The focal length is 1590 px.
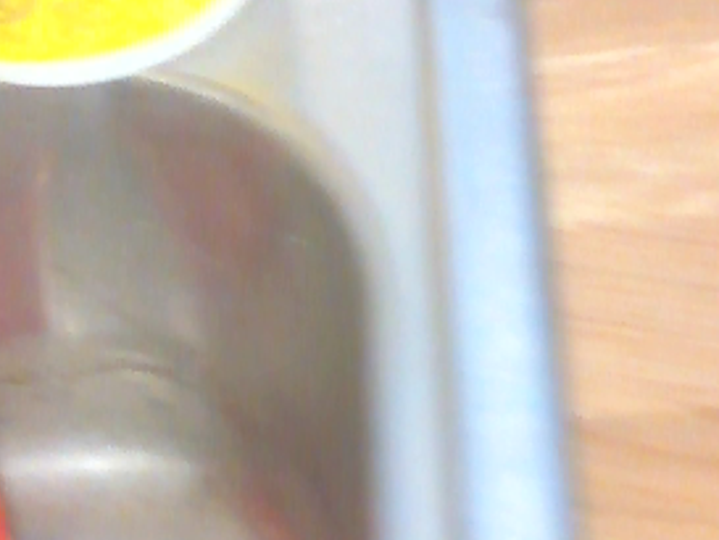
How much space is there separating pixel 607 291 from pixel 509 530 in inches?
2.57

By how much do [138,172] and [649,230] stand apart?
0.451 ft

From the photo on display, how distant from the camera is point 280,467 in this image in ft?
1.696

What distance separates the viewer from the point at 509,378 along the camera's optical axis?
1.150 feet

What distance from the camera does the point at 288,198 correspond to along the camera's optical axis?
40.1cm

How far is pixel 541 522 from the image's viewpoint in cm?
33.3

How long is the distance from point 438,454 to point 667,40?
4.95 inches

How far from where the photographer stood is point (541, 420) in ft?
1.133

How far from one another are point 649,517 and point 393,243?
0.282 feet

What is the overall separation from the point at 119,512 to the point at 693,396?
0.828 ft

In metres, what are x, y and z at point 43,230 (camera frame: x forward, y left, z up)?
(0.453, 0.090, 0.011)

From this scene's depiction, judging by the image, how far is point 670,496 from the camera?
34.2cm

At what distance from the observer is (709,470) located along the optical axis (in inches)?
13.54

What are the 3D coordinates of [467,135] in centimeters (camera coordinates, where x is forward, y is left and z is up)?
(38.2, -2.6, 3.2)

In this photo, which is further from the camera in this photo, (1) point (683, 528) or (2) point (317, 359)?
(2) point (317, 359)

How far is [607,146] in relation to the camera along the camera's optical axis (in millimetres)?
385

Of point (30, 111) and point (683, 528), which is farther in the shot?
point (30, 111)

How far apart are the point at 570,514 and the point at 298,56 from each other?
135 mm

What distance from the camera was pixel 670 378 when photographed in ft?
1.165

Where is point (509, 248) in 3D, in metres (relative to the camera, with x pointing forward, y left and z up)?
(0.366, -0.034, 0.005)
